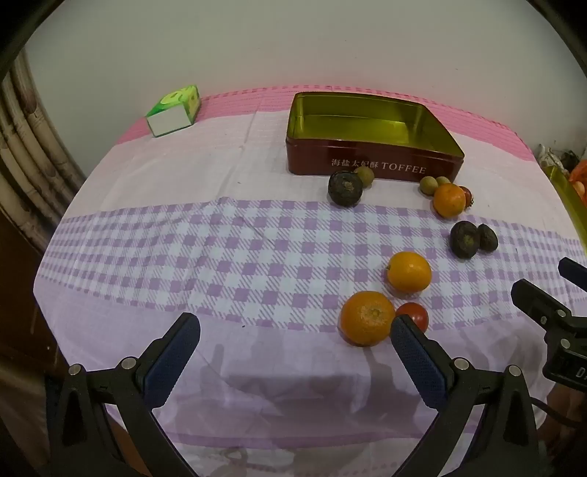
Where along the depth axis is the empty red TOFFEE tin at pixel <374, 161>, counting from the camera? Approximately 237 millimeters.
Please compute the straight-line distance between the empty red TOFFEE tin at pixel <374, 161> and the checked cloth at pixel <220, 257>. Approximately 200 millimeters.
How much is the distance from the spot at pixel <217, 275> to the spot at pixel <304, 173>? Approximately 155 millimeters.
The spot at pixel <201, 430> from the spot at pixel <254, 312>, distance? Approximately 116 millimeters.
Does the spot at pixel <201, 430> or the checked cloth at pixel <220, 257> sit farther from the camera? The checked cloth at pixel <220, 257>.
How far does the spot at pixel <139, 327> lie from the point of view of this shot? Approximately 176 millimeters.
